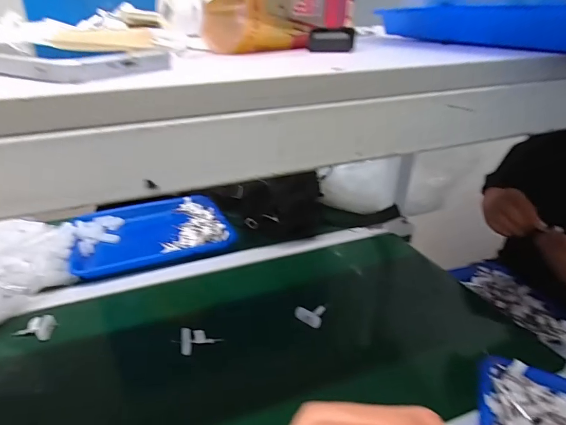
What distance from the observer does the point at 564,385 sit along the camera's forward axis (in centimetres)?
48.4

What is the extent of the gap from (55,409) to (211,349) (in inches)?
13.86

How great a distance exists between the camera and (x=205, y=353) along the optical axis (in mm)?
666

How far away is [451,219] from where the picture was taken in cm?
97.2

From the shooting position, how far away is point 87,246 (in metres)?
0.735

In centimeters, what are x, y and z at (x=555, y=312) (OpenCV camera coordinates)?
(49.1, 18.1, 73.0)

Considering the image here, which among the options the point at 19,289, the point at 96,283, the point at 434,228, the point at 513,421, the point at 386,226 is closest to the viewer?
the point at 513,421

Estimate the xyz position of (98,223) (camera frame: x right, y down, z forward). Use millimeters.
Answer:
(-410, 23, 811)

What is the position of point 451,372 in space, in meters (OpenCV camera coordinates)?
(0.387, 0.371, 0.915)

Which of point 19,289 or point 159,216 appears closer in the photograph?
point 19,289

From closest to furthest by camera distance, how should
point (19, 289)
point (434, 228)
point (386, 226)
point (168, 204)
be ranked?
point (19, 289) < point (386, 226) < point (168, 204) < point (434, 228)

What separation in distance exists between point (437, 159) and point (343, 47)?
0.503 metres

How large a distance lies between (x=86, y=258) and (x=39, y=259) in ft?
0.262

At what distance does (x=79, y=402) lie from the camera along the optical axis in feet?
2.431

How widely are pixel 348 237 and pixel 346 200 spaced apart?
0.284ft

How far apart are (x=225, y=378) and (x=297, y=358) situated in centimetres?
16.3

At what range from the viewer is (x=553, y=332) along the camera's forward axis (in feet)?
2.306

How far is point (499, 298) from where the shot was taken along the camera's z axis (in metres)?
0.782

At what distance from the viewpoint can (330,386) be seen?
0.798 m

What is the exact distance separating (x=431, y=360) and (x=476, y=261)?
25.9cm

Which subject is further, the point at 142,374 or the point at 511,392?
the point at 142,374

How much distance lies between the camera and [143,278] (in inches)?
27.14

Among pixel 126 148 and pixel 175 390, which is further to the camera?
pixel 175 390
